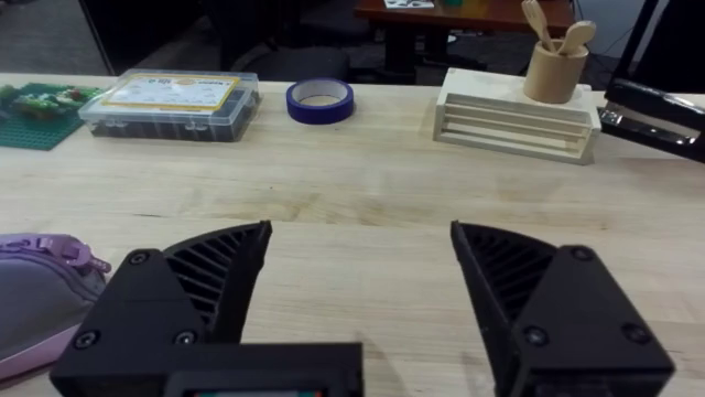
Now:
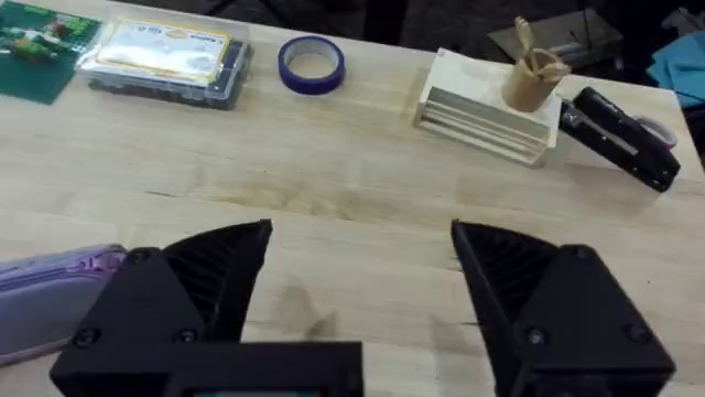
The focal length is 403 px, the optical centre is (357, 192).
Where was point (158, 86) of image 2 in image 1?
[160, 120]
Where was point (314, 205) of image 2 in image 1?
[330, 215]
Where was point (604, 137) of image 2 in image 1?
[653, 129]
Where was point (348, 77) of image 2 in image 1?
[359, 109]
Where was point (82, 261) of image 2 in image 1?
[27, 239]
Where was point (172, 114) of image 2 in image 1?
[174, 148]
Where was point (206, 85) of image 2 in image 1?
[210, 113]
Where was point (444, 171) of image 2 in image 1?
[478, 174]
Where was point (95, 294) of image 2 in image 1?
[38, 291]
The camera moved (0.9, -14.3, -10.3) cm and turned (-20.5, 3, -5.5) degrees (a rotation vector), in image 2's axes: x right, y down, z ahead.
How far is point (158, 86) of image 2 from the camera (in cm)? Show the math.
Same point in image 1: (160, 120)
Lens distortion: small
With the camera's turn undone = (160, 120) rotated by (20.5, -3, 5.5) degrees = (116, -77)
Disparity in y = -77 − 86 = -163 px
Pixels from centre = -77 − 192 = -269 px
Depth = (focal length × move down − pixels from centre × move ahead) ÷ disparity = (403 × (-14.3) − (-269) × (-10.3)) ÷ (-163) = (-5762.9 − 2770.7) ÷ (-163) = -8533.6 ÷ (-163) = 52.4 cm
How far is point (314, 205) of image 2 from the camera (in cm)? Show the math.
Same point in image 1: (330, 215)
Lens distortion: small
With the camera's turn undone = (330, 215) rotated by (20.5, -3, 5.5) degrees = (312, 63)
Disparity in y = 63 − 205 = -142 px
Pixels from centre = 63 − 192 = -129 px
Depth = (focal length × move down − pixels from centre × move ahead) ÷ disparity = (403 × (-14.3) − (-129) × (-10.3)) ÷ (-142) = (-5762.9 − 1328.7) ÷ (-142) = -7091.6 ÷ (-142) = 49.9 cm
